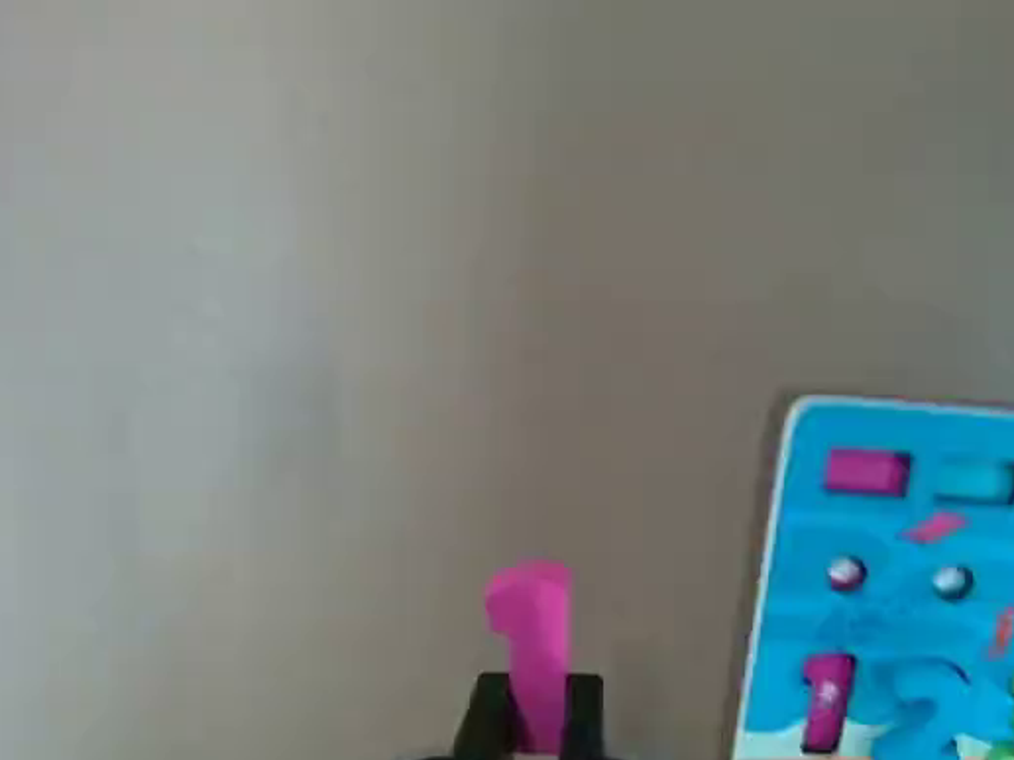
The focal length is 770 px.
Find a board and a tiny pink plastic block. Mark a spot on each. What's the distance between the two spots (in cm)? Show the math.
Board: pixel (975, 684), depth ≈ 24.0 cm
Tiny pink plastic block: pixel (857, 468), depth ≈ 22.4 cm
Difference in the image plane ≈ 8.1 cm
Depth difference = 24.0 - 22.4 = 1.6 cm
Distance = √(difference in the image plane² + depth difference²) = √(8.1² + 1.6²) = 8.3 cm
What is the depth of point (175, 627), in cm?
25.0
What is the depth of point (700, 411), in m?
0.223
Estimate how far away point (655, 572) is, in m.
0.238
